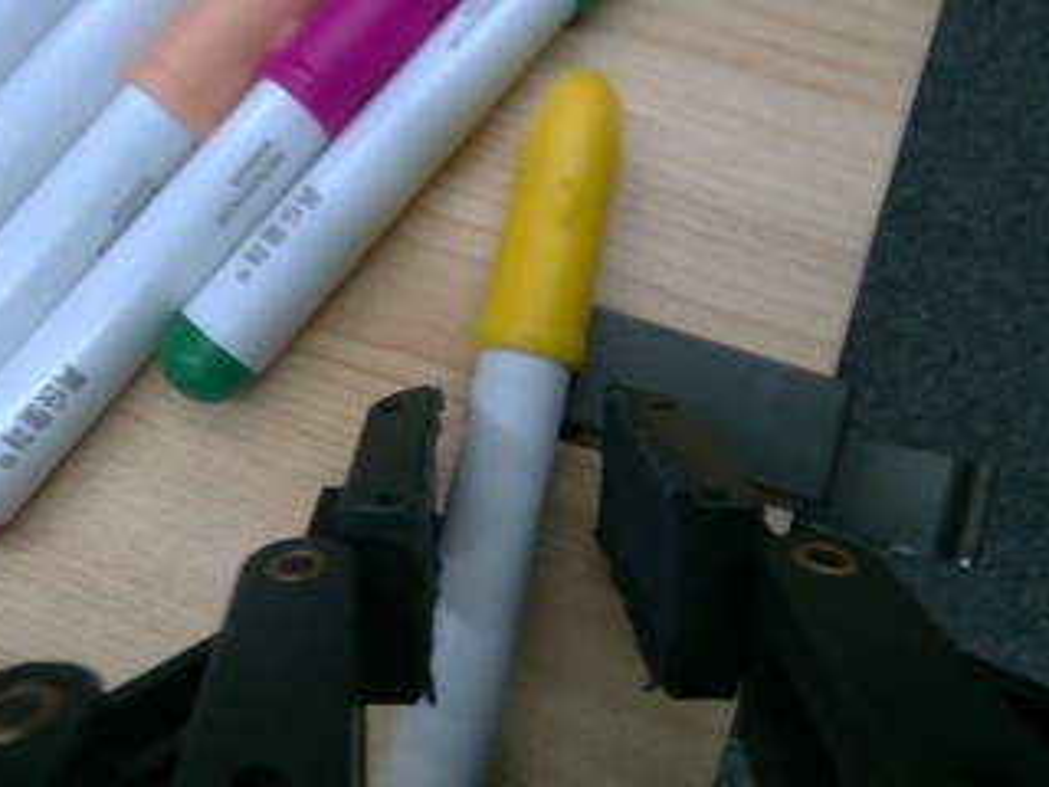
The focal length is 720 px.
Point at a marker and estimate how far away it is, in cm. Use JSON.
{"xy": [21, 427], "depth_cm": 10.8}
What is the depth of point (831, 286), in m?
0.120
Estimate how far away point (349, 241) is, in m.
0.113
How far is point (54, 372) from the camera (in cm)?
10.9
